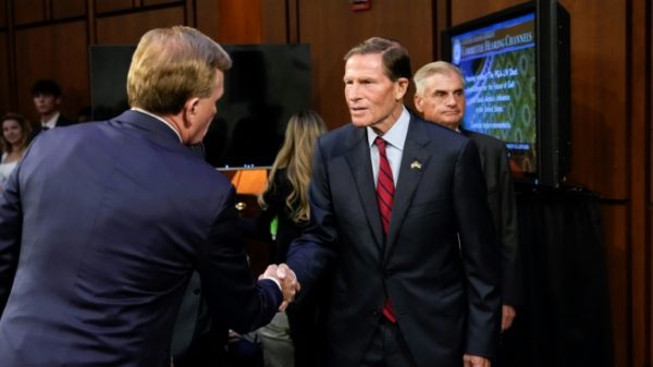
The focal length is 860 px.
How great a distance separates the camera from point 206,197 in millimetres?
1805

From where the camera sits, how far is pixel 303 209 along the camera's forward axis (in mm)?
4094

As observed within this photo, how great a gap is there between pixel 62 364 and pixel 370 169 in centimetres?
116

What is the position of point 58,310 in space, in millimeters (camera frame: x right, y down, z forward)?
(-546, 259, 1741)

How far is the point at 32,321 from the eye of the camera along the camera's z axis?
5.76ft

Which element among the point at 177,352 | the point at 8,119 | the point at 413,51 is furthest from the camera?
the point at 8,119

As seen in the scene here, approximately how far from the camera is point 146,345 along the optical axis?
180 centimetres

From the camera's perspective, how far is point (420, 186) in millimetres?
2504

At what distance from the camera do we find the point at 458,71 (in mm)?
3656

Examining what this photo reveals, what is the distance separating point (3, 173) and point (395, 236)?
15.3 ft

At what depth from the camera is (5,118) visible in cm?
679

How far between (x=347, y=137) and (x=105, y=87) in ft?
9.98

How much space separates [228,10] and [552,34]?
3.37 m

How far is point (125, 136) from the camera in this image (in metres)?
1.84

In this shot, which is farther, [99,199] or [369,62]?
[369,62]

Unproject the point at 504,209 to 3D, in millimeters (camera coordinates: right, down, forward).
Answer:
(703, 103, 3385)

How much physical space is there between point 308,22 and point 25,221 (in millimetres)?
4117

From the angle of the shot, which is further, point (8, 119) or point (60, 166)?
point (8, 119)

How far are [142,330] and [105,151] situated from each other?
0.38 meters

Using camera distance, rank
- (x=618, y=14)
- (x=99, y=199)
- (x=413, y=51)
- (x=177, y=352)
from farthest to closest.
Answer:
(x=413, y=51) → (x=618, y=14) → (x=177, y=352) → (x=99, y=199)

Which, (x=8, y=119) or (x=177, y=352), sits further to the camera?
(x=8, y=119)

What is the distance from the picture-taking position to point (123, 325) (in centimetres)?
176

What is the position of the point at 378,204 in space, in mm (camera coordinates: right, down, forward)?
(154, 62, 2547)
